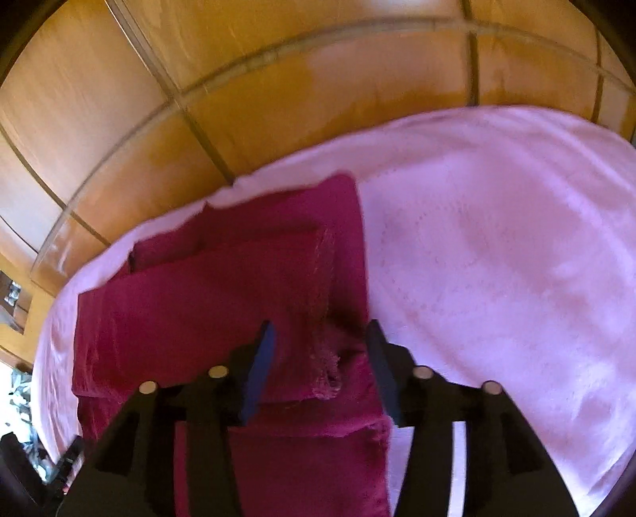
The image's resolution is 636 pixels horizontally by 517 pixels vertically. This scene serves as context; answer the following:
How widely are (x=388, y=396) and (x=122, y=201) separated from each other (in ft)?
1.63

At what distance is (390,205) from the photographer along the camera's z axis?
0.19 meters

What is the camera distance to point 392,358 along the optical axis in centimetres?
8.4

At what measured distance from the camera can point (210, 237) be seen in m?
0.23

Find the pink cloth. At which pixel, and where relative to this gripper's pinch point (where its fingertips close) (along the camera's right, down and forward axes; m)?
[497,246], offset (0.131, -0.052, 0.016)

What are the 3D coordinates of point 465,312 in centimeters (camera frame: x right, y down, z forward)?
(9.4, 2.8, 13.5)

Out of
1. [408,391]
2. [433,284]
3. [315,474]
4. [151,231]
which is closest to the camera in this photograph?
[408,391]

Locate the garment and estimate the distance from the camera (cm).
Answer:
(222, 302), 15.3 cm

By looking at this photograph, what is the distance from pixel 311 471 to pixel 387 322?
106mm

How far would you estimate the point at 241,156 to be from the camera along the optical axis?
0.32 meters

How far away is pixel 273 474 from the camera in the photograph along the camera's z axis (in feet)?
0.37

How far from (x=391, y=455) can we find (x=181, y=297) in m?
0.18

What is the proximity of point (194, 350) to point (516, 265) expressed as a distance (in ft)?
0.76

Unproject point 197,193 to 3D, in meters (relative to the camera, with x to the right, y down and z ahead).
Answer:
(-0.197, -0.123, 0.364)

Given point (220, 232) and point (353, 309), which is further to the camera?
point (220, 232)

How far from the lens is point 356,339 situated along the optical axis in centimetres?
13.9

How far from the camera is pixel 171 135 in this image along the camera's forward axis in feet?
0.87

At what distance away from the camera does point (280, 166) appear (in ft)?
0.91

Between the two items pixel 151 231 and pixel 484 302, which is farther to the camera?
pixel 151 231
